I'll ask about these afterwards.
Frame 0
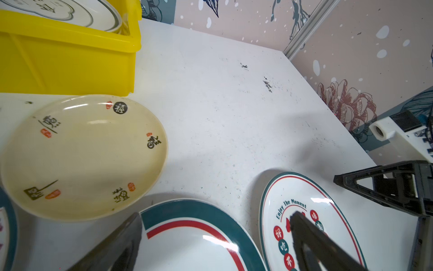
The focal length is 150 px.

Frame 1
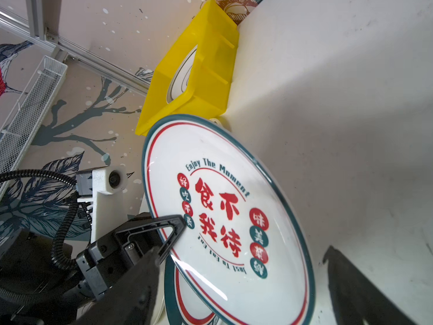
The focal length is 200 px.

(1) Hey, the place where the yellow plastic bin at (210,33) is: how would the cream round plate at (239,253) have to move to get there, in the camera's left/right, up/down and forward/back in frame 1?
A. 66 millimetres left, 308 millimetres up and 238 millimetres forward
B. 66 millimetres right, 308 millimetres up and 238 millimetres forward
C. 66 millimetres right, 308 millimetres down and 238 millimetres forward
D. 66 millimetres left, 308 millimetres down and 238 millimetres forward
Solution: A
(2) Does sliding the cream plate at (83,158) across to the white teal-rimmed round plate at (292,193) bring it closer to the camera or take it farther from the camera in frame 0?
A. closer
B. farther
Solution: B
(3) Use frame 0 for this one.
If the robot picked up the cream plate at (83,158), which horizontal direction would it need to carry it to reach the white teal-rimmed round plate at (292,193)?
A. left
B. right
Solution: B
